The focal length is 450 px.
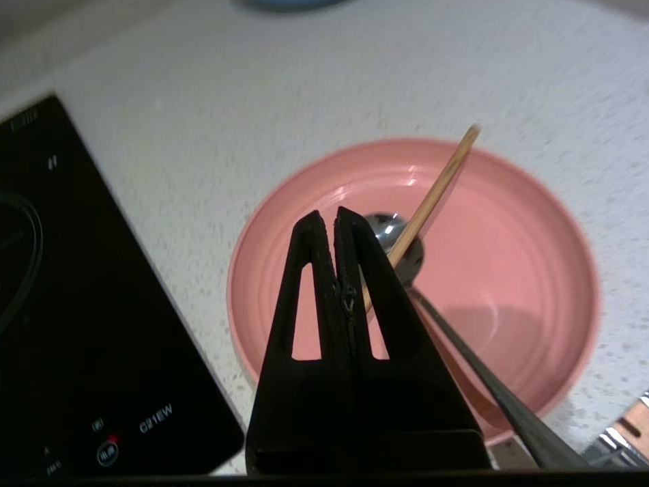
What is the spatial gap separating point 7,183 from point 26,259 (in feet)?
0.33

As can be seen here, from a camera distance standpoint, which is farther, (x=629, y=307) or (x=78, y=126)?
(x=78, y=126)

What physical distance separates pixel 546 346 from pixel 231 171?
0.24m

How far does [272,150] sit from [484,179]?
158mm

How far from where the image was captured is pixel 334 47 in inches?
15.90

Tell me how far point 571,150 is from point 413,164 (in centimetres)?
9.8

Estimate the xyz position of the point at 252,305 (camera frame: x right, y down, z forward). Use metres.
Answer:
(-0.043, 0.037, 0.260)

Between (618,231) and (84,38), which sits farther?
(84,38)

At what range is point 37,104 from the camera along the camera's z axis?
0.44 metres

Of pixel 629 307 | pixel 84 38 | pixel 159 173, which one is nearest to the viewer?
pixel 629 307

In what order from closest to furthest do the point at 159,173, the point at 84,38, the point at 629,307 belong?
the point at 629,307
the point at 159,173
the point at 84,38

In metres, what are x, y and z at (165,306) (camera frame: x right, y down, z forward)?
(-0.102, 0.040, 0.278)

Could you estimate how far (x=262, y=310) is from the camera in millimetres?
262

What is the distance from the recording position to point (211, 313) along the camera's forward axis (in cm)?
27.8

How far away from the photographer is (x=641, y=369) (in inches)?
8.71

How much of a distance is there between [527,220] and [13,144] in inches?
17.48

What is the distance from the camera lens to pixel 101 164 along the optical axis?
377 millimetres

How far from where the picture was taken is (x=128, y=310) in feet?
0.92

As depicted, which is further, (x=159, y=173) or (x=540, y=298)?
(x=159, y=173)

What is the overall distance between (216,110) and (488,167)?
0.23m

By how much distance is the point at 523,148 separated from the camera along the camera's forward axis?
0.30m

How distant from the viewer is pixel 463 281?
26.1cm

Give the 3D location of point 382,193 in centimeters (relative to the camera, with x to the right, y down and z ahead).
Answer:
(3.8, -3.3, 30.2)
